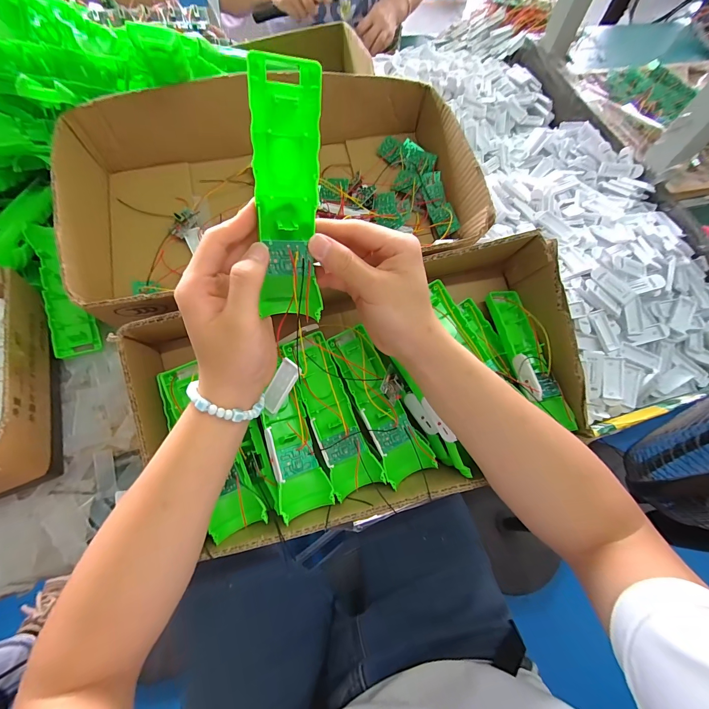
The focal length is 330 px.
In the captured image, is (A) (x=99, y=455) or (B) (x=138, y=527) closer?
(B) (x=138, y=527)

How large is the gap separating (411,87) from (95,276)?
42.3 cm

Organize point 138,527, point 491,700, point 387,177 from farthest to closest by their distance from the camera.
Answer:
point 387,177 → point 491,700 → point 138,527

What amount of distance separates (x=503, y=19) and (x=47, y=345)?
3.421 feet

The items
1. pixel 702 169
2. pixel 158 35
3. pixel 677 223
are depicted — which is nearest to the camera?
pixel 158 35

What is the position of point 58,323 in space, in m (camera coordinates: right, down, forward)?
(-0.315, -0.033, 0.353)

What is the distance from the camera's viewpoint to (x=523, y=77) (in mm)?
661

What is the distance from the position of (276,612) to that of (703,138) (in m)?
0.851

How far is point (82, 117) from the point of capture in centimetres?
35.3

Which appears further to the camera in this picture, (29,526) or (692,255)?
(692,255)

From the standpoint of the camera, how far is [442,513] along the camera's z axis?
0.501 m

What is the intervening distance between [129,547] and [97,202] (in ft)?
1.215

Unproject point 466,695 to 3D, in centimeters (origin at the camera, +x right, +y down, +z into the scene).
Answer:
(9.8, 29.7, 28.9)

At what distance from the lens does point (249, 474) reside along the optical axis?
31.2 cm

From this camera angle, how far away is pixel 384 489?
0.325 m

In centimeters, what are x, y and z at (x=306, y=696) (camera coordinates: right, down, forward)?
(-5.7, 40.2, 39.1)

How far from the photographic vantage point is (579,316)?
1.320ft

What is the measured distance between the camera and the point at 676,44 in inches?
33.68

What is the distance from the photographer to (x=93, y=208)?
0.372m

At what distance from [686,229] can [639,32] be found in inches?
43.53

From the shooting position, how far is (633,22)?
45.91 inches

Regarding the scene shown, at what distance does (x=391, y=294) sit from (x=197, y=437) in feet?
0.573

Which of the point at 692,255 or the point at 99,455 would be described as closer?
the point at 99,455
